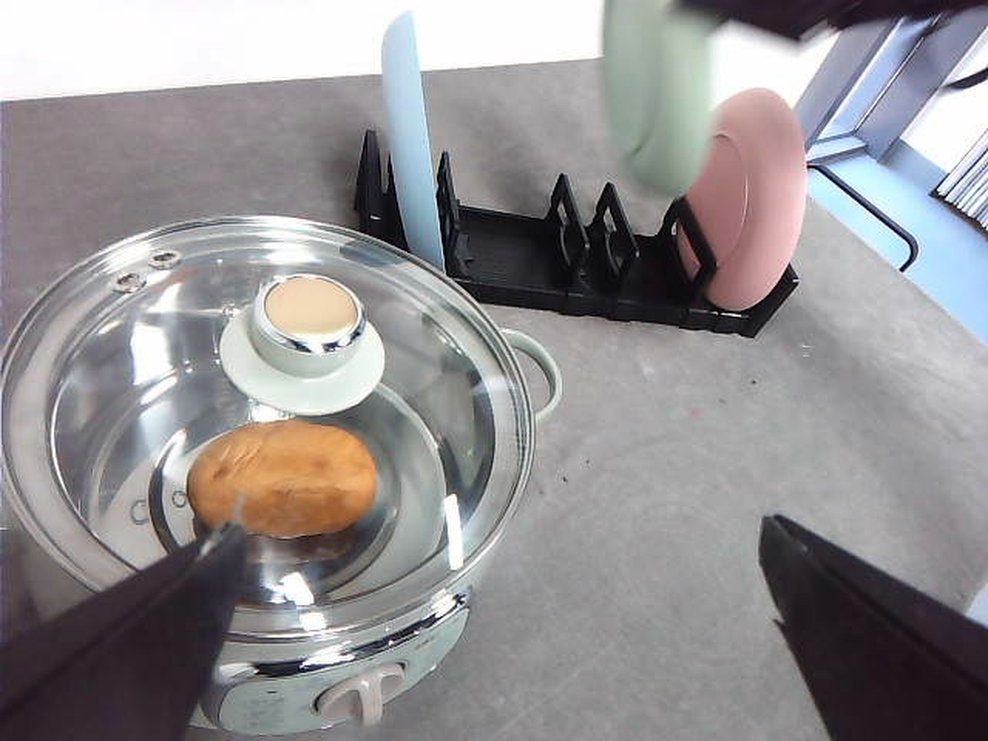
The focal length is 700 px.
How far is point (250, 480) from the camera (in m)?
0.353
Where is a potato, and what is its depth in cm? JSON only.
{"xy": [283, 479], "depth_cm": 35.5}
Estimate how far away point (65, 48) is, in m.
0.613
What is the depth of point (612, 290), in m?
0.662
